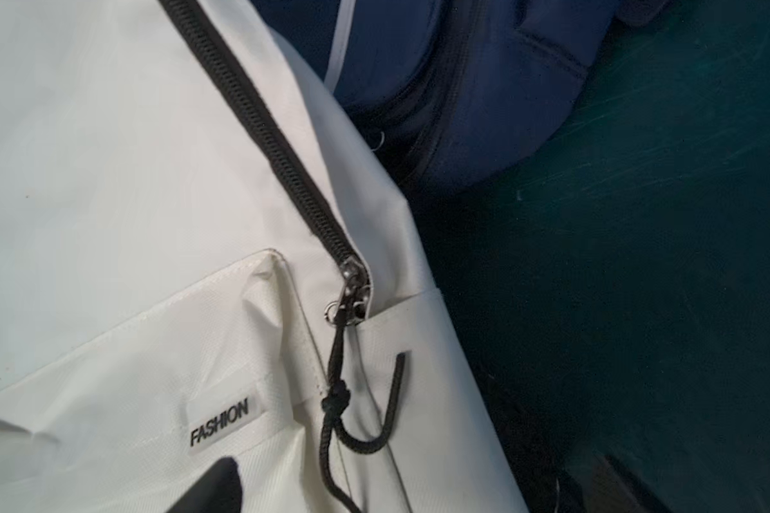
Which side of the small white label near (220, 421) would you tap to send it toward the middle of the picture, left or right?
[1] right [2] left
2
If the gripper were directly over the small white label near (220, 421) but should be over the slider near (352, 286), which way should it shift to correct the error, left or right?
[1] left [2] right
2
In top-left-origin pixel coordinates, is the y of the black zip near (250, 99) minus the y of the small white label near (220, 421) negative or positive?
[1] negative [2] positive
1
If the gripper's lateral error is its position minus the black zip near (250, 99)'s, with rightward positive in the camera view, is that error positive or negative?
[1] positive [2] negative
1
